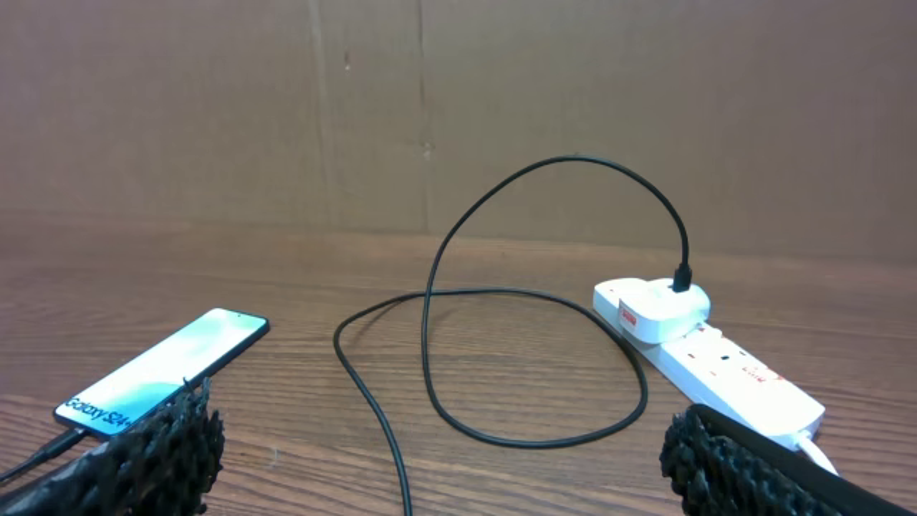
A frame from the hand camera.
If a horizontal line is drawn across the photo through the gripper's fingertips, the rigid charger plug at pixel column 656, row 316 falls above it.
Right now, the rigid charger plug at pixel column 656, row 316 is 314 mm from the gripper tips.
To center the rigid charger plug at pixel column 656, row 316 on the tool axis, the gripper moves 158 mm right and 123 mm down.
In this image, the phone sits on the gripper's left.
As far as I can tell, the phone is 391 mm from the camera.
